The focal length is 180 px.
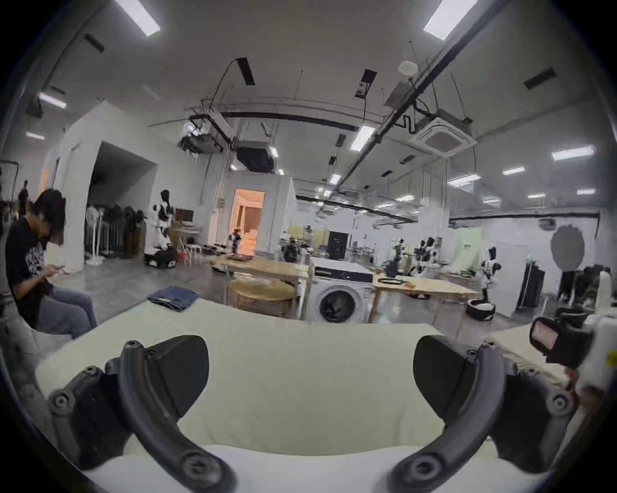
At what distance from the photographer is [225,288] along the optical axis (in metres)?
1.894

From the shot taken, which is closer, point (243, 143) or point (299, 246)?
point (299, 246)

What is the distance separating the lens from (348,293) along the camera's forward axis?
5.526 feet

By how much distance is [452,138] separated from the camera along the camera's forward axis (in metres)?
2.264

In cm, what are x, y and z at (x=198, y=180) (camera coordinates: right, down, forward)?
(-386.4, -232.4, 538.0)

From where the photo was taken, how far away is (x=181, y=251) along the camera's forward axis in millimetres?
3903

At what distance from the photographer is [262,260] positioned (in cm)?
208.6

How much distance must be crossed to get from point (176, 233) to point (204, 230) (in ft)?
6.091

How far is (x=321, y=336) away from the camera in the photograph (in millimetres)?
963

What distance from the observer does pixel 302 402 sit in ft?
1.555

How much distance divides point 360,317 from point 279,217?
17.788 ft

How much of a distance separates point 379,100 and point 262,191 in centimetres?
501.2

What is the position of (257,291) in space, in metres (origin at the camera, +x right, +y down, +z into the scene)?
(-0.555, 0.478, 1.884)

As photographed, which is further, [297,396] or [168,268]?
[168,268]

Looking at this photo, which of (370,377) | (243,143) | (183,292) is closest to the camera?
(370,377)

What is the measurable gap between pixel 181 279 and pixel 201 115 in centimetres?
401.3

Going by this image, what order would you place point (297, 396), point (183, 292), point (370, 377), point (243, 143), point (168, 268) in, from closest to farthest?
point (297, 396)
point (370, 377)
point (183, 292)
point (168, 268)
point (243, 143)

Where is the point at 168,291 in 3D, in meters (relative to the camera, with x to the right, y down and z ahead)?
(-0.890, 0.287, 0.923)

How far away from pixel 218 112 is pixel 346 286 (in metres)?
4.281

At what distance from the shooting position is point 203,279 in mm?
2997

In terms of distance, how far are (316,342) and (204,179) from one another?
6.618 meters

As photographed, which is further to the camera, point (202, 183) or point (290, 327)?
point (202, 183)

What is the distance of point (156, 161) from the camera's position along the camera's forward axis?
10.999ft
